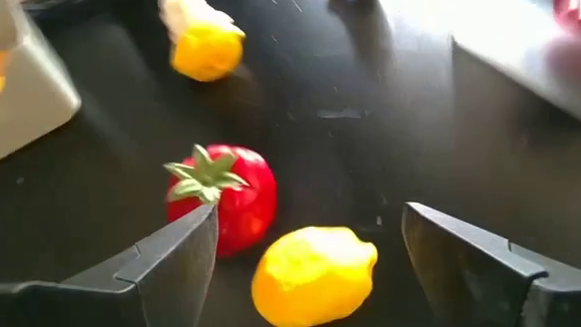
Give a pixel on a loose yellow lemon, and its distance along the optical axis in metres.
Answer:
(316, 271), 0.162 metres

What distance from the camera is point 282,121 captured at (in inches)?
10.98

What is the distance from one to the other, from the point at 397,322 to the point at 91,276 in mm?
172

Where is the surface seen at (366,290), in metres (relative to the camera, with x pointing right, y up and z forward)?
(0.040, -0.066, 0.171)

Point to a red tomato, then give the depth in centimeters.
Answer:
(229, 197), 17.9 centimeters

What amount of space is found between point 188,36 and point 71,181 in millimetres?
164

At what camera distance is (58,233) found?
250mm

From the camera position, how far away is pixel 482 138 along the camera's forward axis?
242 mm

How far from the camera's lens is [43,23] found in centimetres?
42.2

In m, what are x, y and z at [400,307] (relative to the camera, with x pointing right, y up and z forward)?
(0.063, -0.083, 0.188)

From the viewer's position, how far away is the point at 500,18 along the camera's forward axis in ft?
1.005

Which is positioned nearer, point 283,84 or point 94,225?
point 94,225

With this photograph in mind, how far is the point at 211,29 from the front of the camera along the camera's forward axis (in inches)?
11.52

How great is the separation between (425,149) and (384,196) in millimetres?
51

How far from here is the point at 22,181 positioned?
28.6 centimetres

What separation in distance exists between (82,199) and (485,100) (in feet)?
1.109

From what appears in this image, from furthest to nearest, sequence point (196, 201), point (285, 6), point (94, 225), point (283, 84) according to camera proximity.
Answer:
point (285, 6)
point (283, 84)
point (94, 225)
point (196, 201)

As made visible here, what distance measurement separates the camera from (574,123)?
23.8 centimetres

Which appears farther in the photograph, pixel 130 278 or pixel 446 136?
pixel 446 136
